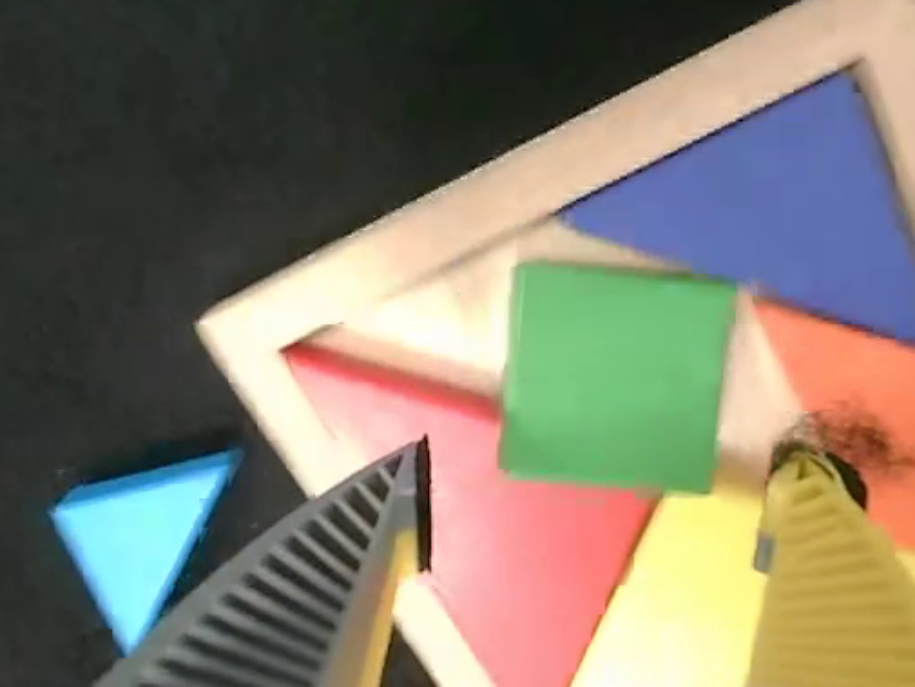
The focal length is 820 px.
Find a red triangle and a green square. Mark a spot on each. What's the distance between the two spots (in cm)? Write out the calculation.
Red triangle: pixel (510, 551), depth ≈ 14.6 cm
Green square: pixel (616, 374), depth ≈ 13.2 cm
Difference across the image ≈ 3.6 cm
Depth difference = 14.6 - 13.2 = 1.4 cm
Straight-line distance = sqrt(difference across the image^2 + depth difference^2) = sqrt(3.6^2 + 1.4^2) = 3.9 cm
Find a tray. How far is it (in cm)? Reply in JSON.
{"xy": [365, 280], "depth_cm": 13.3}
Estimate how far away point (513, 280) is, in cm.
13.2
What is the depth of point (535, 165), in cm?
12.5
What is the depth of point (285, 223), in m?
0.137
